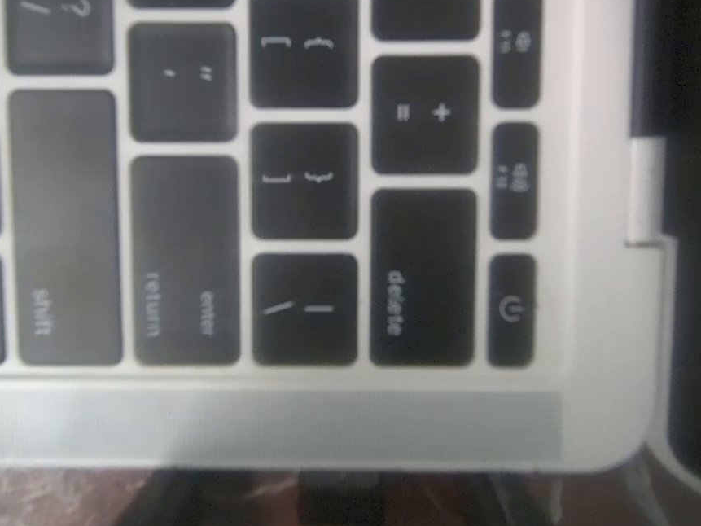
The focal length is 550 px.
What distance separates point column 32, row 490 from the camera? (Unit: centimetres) about 10.3 centimetres
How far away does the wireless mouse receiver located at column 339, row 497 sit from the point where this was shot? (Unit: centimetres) about 9.6 centimetres
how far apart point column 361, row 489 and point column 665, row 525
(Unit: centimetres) about 5.6 centimetres
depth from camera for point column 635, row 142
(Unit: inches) about 3.2 inches
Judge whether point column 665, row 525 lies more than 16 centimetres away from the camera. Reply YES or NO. NO
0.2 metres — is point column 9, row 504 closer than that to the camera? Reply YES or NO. YES
